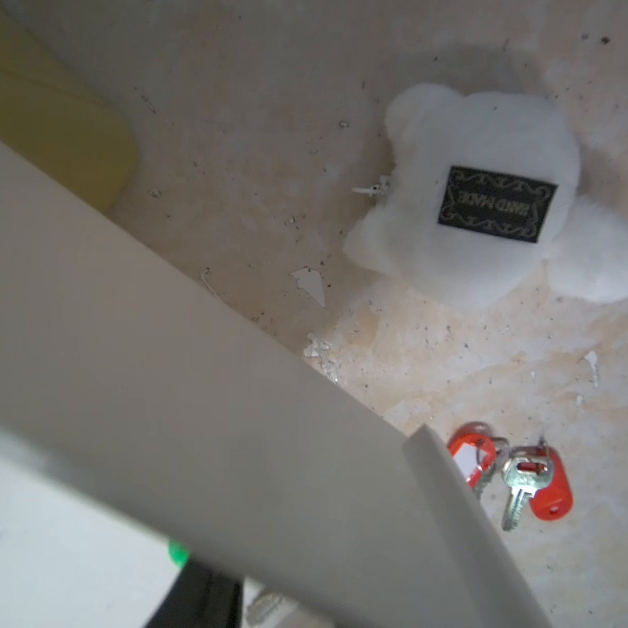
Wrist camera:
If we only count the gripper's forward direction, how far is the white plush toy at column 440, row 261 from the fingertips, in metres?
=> 0.051
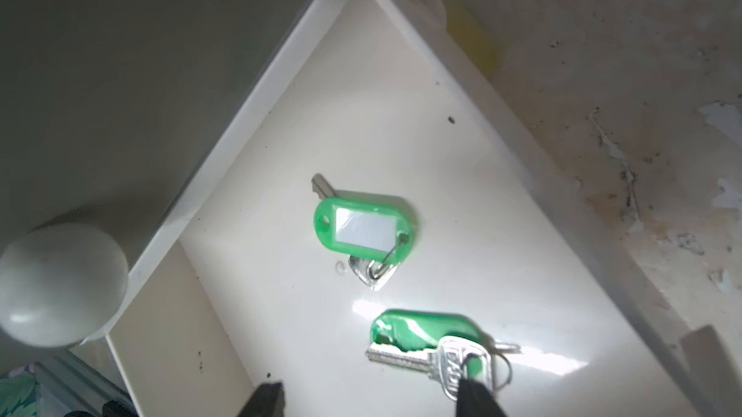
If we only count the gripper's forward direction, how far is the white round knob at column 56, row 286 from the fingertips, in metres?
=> 0.010
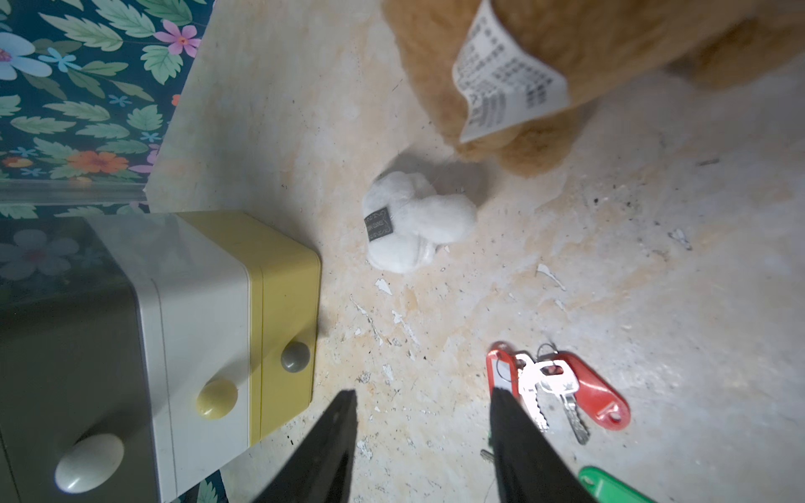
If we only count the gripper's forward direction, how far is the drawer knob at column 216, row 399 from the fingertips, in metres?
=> 0.093
